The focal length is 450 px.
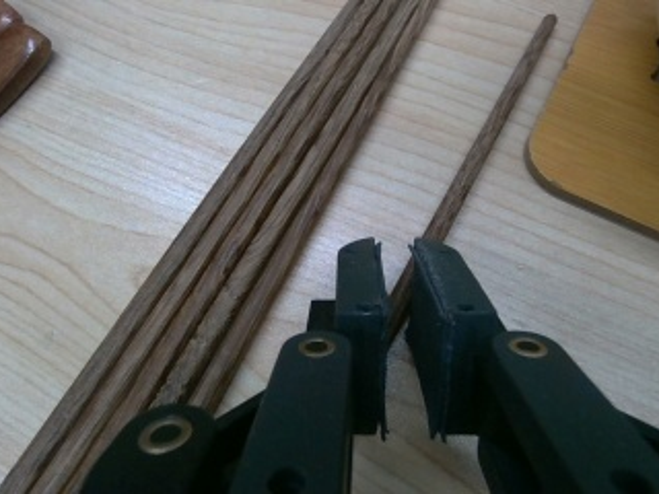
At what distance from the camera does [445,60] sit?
0.138 metres

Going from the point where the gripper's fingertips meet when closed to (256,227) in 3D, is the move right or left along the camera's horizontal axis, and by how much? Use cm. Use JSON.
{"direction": "left", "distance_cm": 3.5}

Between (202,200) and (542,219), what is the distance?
9.4 cm

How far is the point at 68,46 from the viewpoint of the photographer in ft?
0.499

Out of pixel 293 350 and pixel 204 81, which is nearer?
pixel 293 350

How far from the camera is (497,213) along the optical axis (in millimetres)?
120

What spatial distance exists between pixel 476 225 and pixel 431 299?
50 mm

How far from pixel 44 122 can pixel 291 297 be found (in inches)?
3.82

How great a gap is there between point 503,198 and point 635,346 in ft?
0.162

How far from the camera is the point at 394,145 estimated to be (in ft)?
0.426

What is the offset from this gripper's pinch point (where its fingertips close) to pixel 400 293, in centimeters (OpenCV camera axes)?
(0.0, 0.4, -1.6)

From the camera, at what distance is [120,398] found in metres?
0.108

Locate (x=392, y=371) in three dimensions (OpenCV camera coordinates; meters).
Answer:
(0.015, 0.030, 0.106)

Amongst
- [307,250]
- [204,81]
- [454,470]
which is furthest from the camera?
[204,81]

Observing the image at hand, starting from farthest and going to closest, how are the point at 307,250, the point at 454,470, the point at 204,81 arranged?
the point at 204,81 → the point at 307,250 → the point at 454,470

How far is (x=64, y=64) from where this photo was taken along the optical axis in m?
0.149

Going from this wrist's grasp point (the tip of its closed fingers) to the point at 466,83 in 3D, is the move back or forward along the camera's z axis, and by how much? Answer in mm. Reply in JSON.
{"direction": "forward", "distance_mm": 23}

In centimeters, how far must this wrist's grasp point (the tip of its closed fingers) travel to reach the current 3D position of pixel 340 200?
2.7

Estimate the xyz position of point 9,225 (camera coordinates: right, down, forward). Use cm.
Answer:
(-9.0, -0.6, 13.1)

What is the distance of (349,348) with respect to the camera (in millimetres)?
69

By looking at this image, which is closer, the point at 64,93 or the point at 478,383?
the point at 478,383

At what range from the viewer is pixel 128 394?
4.28 inches

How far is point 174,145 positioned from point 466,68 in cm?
9.2

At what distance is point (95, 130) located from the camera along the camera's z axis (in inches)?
5.50

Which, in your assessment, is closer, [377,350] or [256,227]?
[377,350]

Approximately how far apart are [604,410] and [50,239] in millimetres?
137

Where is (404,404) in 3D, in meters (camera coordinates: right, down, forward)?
(0.018, 0.038, 0.106)
